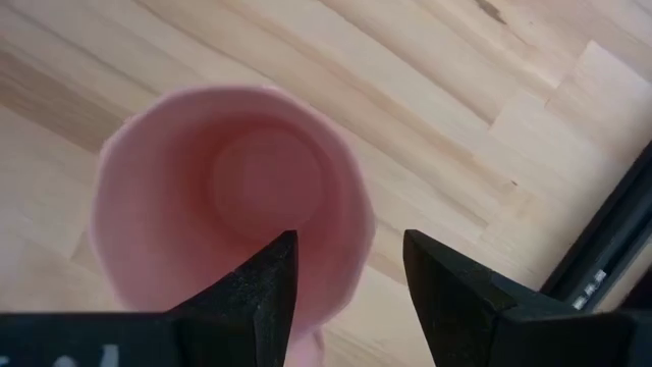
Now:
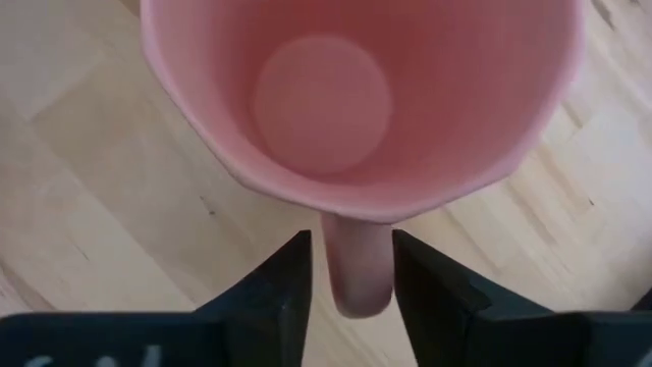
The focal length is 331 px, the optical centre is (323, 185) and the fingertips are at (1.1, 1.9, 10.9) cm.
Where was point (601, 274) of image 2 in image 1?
[536, 239]
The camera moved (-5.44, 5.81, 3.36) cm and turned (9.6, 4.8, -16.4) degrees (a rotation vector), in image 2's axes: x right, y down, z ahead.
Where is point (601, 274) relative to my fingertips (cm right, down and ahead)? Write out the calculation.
Match in image 1: (536, 239)
Lens distortion: small
Without the rotation = (536, 239) rotated by (-9.6, -4.8, 16.4) degrees = (478, 349)
Shift in x = 478 - 601 = -123 px
Pixels from centre = 478 - 323 = 155 px
Depth = (focal length * move right - pixels from centre * move ahead) / shift = (331 * (-5.44) - 155 * 3.36) / (-123) = (-1800.64 - 520.8) / (-123) = -2321.44 / (-123) = 18.9 cm
Right of the camera ~ 16.1 cm
Down from the camera ~ 5.2 cm
From the fingertips = (right, down, depth) - fingertips = (16.1, 5.2, 18.9) - (1.1, 1.9, 10.9) = (15.0, 3.3, 8.0) cm
Between the fingers? no
